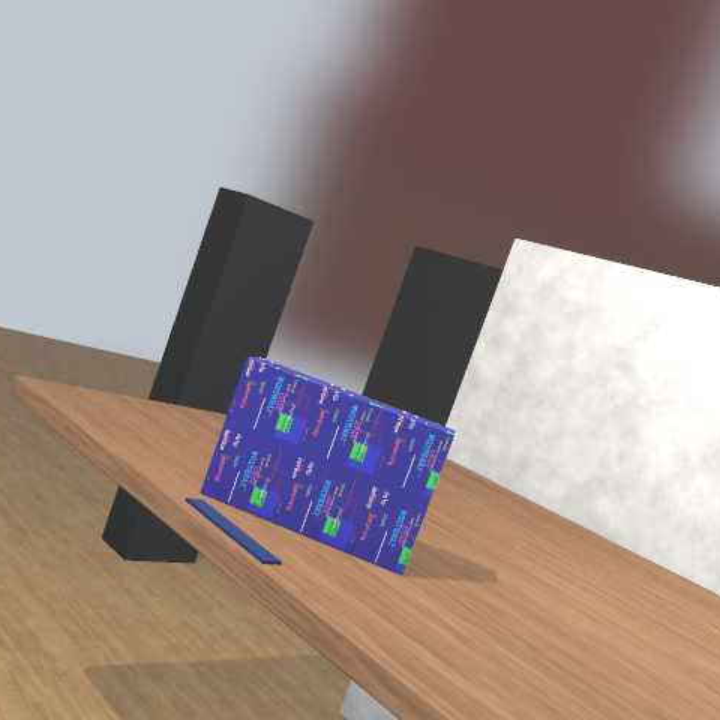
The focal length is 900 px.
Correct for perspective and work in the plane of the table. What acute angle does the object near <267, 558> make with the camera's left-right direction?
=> About 47 degrees
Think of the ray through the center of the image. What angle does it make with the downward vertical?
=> About 86 degrees
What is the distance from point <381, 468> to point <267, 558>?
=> About 18.2 centimetres
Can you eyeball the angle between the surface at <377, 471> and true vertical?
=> About 0 degrees
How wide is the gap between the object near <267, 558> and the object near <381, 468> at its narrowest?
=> About 3.0 centimetres
